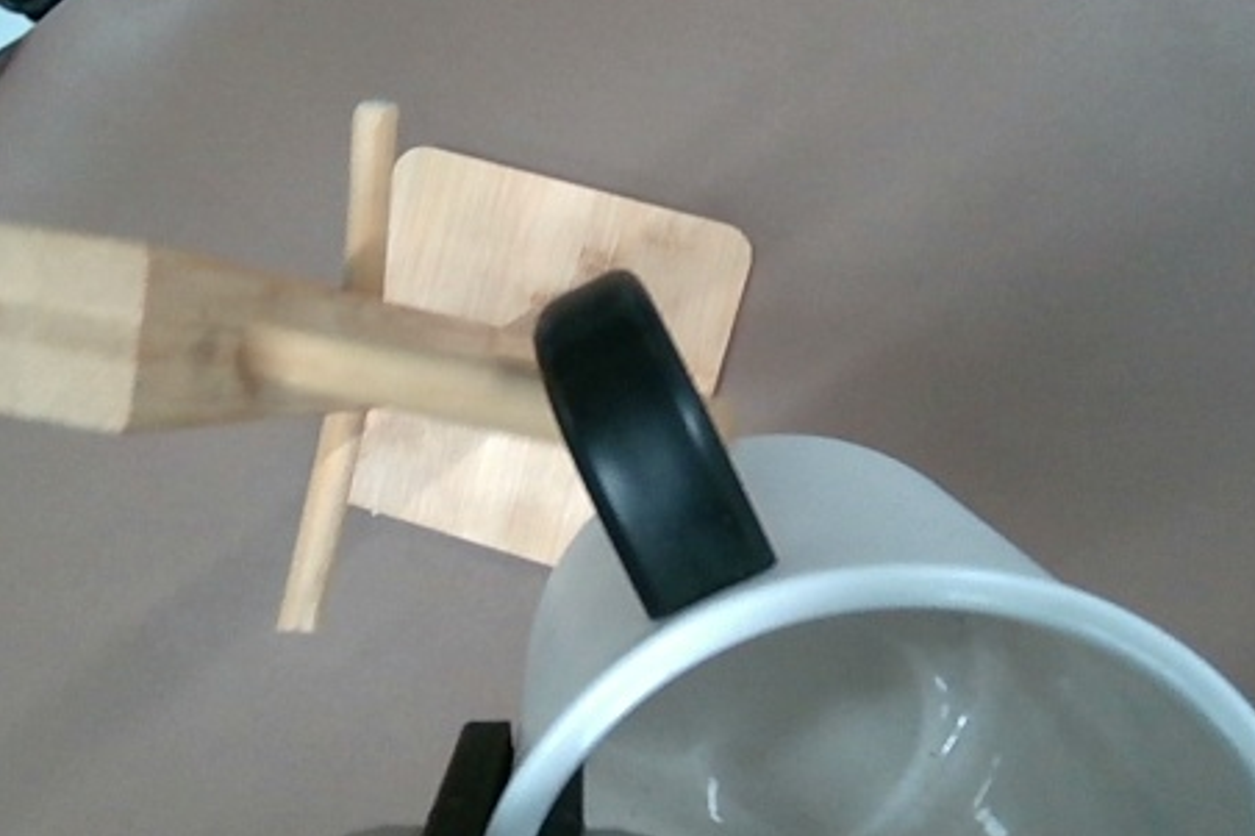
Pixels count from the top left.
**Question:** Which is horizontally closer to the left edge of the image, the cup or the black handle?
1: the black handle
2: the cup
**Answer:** 1

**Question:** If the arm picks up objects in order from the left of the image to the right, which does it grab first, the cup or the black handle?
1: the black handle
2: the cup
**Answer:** 1

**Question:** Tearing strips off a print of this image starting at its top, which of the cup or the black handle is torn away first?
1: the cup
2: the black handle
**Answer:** 2

